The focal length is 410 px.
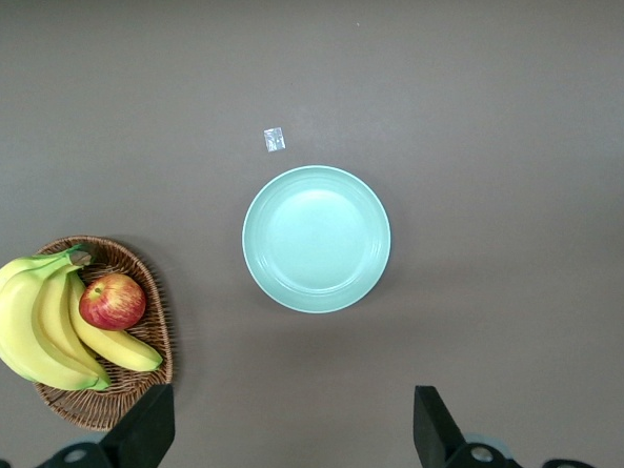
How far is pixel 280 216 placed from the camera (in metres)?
0.560

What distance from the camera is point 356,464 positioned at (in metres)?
0.594

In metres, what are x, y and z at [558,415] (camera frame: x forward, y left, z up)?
(0.571, -0.355, -0.263)

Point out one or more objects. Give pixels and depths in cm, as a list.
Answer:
- small pale scrap (276, 139): 55.8 cm

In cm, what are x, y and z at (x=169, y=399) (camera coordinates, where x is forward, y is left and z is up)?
(14.8, 5.2, -6.0)

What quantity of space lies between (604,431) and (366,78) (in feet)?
1.981

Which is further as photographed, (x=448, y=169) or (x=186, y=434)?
(x=186, y=434)

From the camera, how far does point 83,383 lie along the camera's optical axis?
52.0 cm

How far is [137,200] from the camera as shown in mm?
577

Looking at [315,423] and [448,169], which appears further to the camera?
[315,423]

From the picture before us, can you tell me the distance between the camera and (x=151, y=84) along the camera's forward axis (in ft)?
1.839

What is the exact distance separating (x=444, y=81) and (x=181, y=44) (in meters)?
0.356

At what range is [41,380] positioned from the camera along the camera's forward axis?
19.55 inches

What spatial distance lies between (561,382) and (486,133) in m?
0.369

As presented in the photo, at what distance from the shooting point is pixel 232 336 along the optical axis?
1.927 ft

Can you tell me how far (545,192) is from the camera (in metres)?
0.545

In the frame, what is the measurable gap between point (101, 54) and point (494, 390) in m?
0.722
